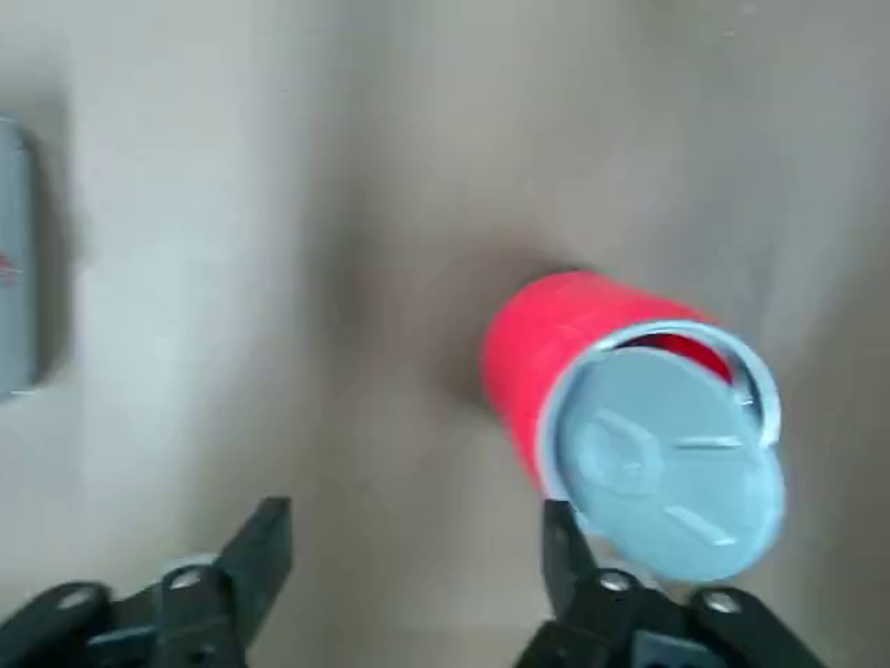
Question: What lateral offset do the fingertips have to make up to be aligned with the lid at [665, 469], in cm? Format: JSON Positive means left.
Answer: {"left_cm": -15.1}

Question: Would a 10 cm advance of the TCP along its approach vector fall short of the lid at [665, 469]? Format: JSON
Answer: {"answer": true}

